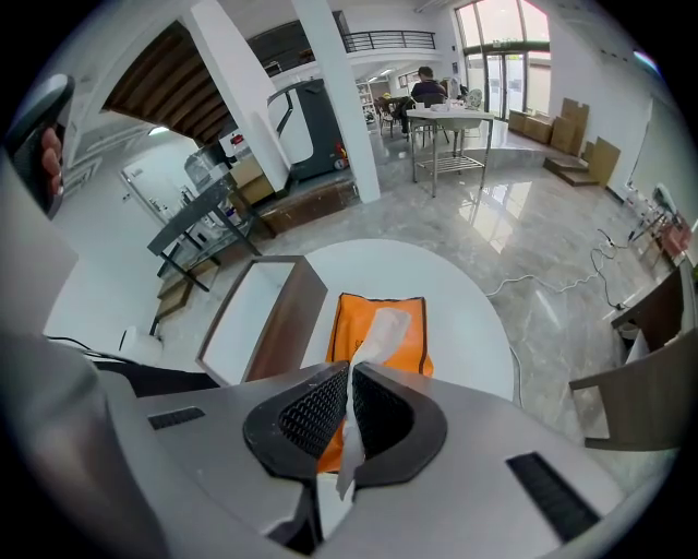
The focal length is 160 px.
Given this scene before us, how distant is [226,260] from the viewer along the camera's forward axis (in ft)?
6.027

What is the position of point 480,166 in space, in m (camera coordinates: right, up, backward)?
(1.336, 1.186, -1.209)

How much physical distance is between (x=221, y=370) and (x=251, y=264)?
0.186m

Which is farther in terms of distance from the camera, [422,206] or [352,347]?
[422,206]

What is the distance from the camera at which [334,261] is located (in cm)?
34.1

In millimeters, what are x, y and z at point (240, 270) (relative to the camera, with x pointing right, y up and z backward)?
(-1204, 131, -1608)

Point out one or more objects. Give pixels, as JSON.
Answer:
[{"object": "steel work table", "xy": [447, 137]}, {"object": "seated person", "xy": [424, 83]}]

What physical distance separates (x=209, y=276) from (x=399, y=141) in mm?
3285

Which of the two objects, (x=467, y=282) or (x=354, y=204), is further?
(x=354, y=204)

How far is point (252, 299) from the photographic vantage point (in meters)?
0.271

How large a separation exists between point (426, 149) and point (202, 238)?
309.1cm

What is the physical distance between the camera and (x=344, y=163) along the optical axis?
1.608m

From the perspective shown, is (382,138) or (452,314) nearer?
(452,314)

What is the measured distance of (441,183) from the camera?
1.531 meters

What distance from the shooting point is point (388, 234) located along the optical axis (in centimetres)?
129.5

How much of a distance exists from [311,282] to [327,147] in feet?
6.217

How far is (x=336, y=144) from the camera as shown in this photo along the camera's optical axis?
1451mm

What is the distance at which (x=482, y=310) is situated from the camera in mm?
203
